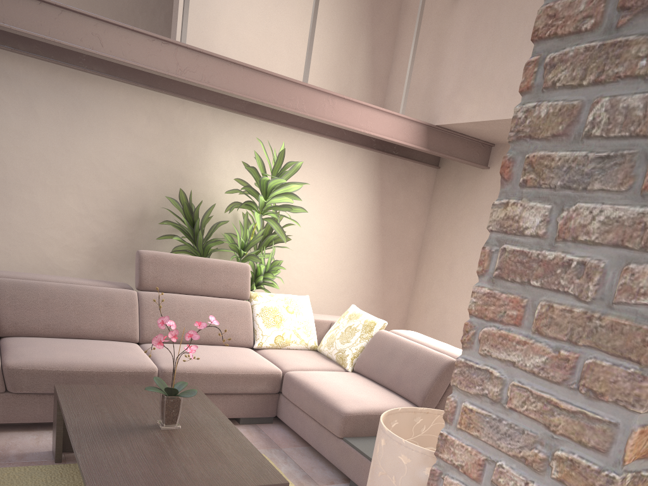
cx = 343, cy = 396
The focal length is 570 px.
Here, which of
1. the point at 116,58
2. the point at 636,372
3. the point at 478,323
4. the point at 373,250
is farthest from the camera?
the point at 373,250

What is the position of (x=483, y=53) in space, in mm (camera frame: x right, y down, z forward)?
(1035, -2540, 4251)

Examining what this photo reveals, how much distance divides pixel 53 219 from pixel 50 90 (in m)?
0.86

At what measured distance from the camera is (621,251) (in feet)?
2.82

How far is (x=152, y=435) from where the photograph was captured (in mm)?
2393

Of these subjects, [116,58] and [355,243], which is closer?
[116,58]

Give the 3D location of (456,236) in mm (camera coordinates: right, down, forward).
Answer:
(1079, -1525, 5471)

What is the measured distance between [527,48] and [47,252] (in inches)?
145

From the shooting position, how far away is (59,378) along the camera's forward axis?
9.86 feet

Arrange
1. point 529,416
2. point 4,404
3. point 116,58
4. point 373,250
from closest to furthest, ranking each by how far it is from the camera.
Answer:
point 529,416, point 4,404, point 116,58, point 373,250

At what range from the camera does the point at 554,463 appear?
3.12 ft

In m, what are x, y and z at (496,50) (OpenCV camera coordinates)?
(1.10, -2.49, 4.14)

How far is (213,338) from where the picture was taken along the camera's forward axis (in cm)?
392

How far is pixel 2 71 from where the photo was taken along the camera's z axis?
378 cm

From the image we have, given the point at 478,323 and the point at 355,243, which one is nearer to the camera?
the point at 478,323

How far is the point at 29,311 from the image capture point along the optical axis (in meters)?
3.34

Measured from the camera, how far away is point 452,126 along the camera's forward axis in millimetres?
4626

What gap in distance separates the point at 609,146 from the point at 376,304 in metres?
5.02

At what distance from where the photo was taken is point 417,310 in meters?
5.97

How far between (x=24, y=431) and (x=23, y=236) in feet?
6.04

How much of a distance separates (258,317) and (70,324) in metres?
1.23

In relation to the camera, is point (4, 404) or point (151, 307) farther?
point (151, 307)

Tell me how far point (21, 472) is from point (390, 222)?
4131 mm
